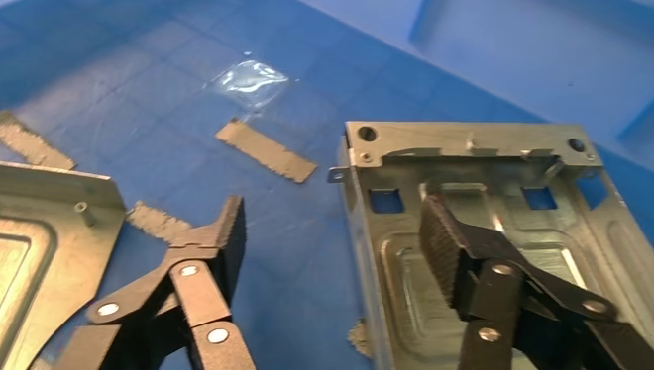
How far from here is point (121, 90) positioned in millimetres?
248

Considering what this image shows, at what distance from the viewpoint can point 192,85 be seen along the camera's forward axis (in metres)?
0.26

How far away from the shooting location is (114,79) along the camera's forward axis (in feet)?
0.83

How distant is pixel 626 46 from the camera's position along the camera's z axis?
0.24 meters

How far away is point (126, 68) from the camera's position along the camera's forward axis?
0.26m

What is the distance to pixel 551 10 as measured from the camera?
9.86 inches

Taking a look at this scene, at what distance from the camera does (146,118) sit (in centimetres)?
23.9
